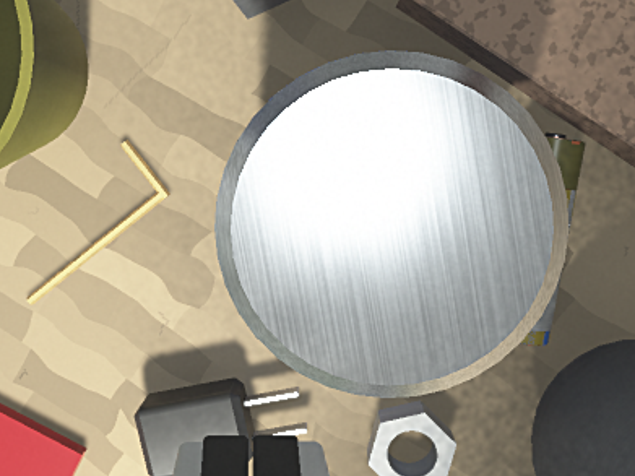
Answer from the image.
the nut at [419, 470] depth (from camera) = 29.1 centimetres
lens-to-can at [392, 225] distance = 17.8 centimetres
3D distance between the can at [392, 225] and the nut at [419, 470] = 14.0 centimetres
which nearer the plug at [200, 418] or point [502, 324] = Point [502, 324]
which farther the hex key at [112, 231] or point [583, 413] = The hex key at [112, 231]
camera depth of point [364, 49] = 28.2 centimetres
